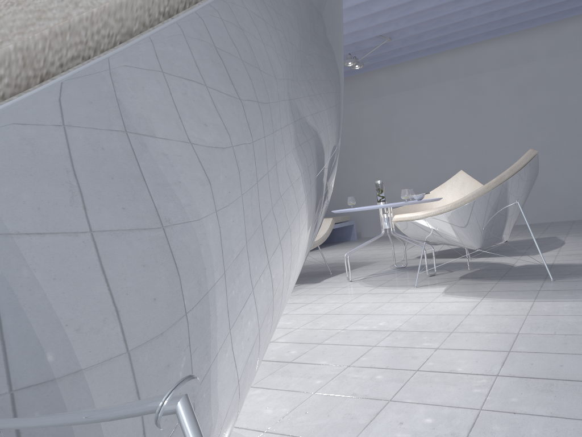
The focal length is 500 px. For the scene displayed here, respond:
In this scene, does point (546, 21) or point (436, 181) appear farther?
point (436, 181)

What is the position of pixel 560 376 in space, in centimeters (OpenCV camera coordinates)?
(79, 46, 147)

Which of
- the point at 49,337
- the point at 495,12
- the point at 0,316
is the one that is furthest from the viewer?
the point at 495,12

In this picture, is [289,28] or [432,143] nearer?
[289,28]

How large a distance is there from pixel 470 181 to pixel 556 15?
9.72 ft

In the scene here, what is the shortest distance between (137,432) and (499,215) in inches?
115

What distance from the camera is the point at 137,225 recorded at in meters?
0.23

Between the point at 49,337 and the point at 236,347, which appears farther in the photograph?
the point at 236,347

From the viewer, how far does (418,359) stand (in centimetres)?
179

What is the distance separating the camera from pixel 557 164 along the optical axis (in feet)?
21.6

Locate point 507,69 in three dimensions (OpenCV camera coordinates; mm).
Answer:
(2927, -2014, 6804)

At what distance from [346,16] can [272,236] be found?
5345 mm

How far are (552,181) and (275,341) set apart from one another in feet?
18.7

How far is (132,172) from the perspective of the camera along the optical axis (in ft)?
0.70

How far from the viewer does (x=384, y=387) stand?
5.13 ft

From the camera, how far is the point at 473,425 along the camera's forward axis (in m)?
1.24

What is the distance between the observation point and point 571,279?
283cm

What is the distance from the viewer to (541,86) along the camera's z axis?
6611mm

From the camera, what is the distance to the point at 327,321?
255 centimetres

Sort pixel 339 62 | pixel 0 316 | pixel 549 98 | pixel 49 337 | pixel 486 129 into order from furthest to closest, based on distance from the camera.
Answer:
1. pixel 486 129
2. pixel 549 98
3. pixel 339 62
4. pixel 49 337
5. pixel 0 316

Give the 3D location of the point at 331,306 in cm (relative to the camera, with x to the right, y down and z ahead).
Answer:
(23, 51, 289)

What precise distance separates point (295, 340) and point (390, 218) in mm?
1755

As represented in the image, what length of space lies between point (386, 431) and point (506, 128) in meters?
6.46
